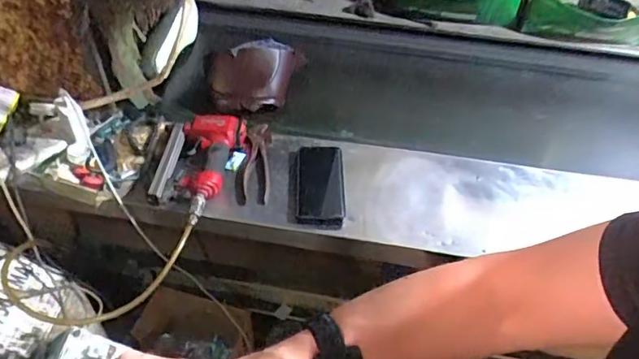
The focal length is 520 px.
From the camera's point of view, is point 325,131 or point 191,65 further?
point 191,65

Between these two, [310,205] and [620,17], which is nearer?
[310,205]

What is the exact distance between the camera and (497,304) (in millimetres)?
386

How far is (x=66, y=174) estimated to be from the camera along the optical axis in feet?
2.747

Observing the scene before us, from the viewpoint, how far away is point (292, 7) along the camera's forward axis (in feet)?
3.677

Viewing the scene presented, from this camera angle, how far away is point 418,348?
16.03 inches

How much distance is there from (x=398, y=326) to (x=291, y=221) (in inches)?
16.68

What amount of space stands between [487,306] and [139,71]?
2.565ft

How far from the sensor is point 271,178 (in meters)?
0.875

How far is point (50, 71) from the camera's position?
0.919 meters

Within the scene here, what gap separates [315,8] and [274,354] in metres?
0.864

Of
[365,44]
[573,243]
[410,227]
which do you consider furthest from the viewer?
[365,44]

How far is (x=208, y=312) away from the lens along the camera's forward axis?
1.212 meters

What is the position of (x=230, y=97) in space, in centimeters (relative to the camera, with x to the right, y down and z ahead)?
(-16.6, -15.3, 97.4)

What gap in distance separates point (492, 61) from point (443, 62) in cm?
9.5

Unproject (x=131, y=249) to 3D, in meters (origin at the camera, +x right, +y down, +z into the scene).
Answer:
(-0.480, 0.179, 1.330)

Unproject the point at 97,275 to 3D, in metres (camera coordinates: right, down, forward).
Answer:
(-0.560, 0.243, 1.314)

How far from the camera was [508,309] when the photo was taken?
385mm

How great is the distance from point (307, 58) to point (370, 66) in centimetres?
13.1

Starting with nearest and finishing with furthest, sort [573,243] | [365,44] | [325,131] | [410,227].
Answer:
[573,243], [410,227], [325,131], [365,44]

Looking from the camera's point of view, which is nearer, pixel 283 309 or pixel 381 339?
pixel 381 339

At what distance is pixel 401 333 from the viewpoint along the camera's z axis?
40.5 centimetres

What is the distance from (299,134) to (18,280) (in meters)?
0.531
